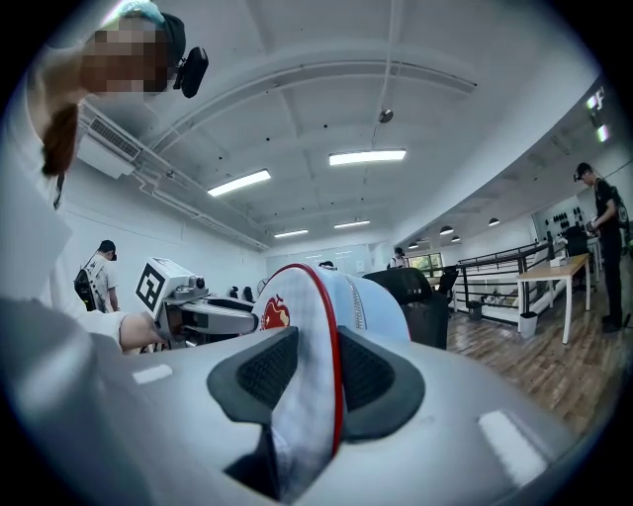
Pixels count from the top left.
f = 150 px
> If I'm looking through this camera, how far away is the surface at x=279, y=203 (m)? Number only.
3.17
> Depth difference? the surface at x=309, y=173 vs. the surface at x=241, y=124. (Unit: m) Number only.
1.11
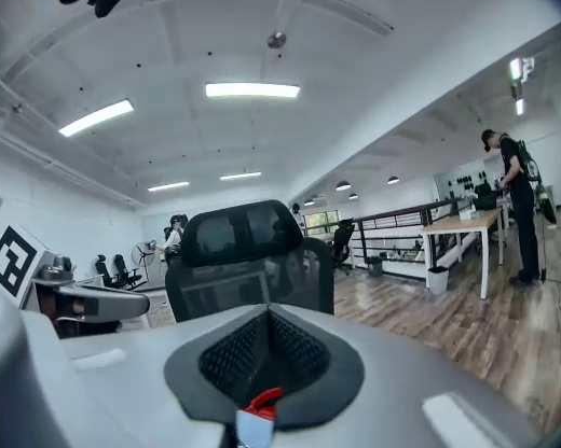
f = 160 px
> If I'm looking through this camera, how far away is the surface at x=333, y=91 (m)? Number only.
1.88
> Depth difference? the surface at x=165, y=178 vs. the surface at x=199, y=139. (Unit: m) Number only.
0.72
